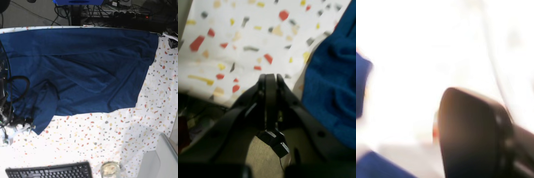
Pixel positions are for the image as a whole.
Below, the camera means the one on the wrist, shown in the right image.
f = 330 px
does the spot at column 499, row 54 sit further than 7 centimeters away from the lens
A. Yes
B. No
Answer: A
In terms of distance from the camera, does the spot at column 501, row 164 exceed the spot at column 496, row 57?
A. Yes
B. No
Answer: B
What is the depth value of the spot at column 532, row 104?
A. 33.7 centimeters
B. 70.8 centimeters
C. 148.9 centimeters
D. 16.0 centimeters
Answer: D
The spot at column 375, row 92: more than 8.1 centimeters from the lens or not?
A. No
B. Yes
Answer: B
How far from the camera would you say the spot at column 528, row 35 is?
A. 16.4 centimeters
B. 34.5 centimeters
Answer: A
